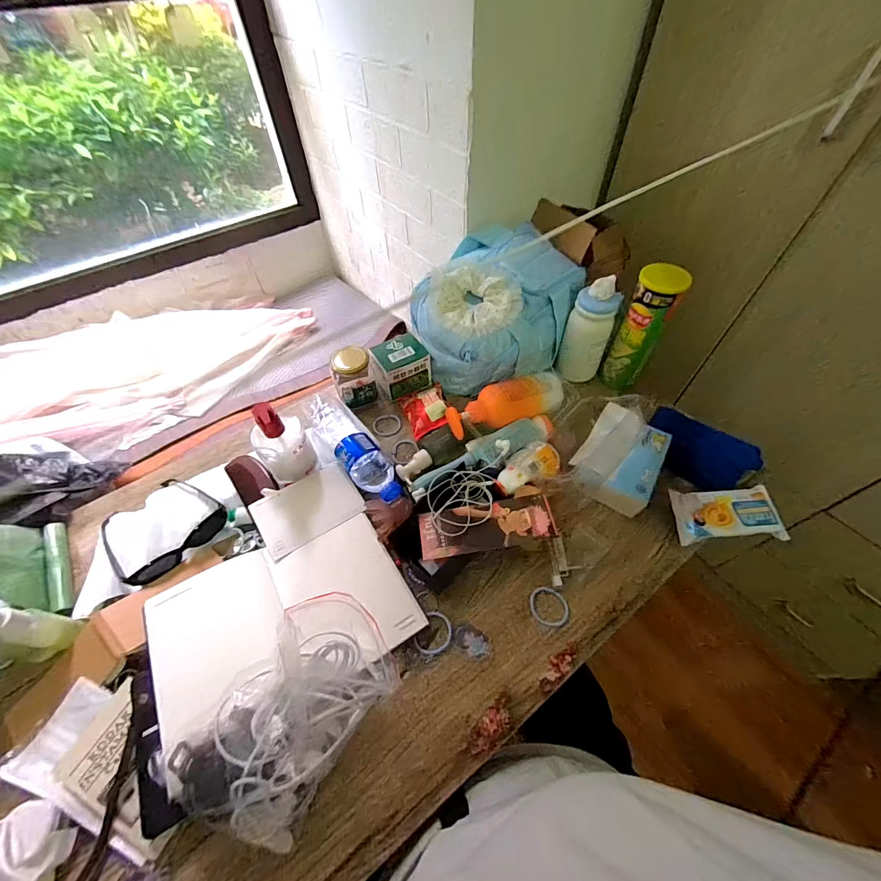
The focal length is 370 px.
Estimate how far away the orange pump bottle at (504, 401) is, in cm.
60.7
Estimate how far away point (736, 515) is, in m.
0.51
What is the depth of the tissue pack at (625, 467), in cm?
55.7
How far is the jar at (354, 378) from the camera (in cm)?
66.3
